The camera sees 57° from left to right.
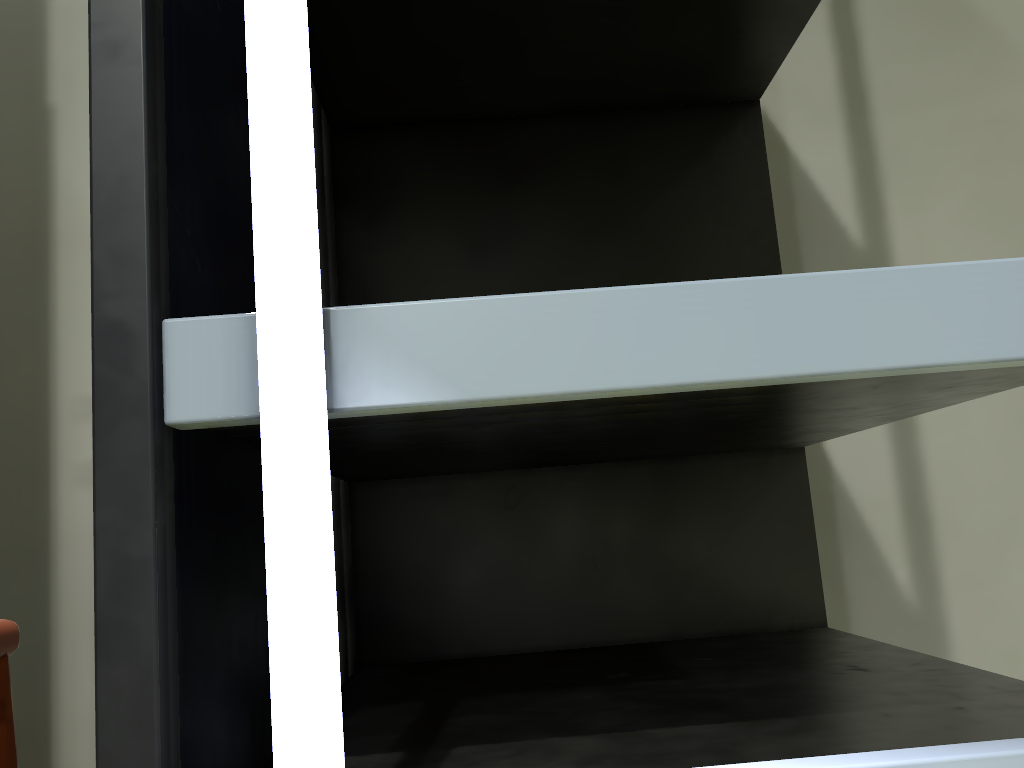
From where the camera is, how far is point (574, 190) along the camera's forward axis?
1027mm

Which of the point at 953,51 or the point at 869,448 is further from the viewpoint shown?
the point at 953,51

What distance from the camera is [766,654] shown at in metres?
0.807

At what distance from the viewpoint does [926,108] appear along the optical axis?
144.5cm

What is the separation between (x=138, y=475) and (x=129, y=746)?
0.103 meters

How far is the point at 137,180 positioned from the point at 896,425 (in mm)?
1216

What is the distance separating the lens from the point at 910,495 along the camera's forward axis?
4.426 feet

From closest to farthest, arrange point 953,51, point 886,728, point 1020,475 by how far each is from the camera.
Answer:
1. point 886,728
2. point 1020,475
3. point 953,51

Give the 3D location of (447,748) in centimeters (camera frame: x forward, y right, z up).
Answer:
(54.6, -3.8, -21.2)

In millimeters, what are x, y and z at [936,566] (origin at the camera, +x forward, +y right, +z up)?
(1334, 604, -260)

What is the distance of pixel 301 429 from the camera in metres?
0.367

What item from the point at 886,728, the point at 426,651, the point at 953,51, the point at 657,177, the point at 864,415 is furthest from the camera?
the point at 953,51

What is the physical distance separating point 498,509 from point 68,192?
87.4 centimetres

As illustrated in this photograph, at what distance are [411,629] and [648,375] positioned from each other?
633mm

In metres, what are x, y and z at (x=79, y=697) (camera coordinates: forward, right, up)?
(1.279, -0.590, -0.427)

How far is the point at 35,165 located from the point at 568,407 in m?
1.205

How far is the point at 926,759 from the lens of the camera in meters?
0.370

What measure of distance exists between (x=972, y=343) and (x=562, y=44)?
603mm

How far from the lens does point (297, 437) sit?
366mm

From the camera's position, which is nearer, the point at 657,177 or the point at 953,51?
the point at 657,177

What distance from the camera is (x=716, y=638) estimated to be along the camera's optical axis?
3.080 ft

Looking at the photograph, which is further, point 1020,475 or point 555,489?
point 1020,475

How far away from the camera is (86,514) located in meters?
1.318
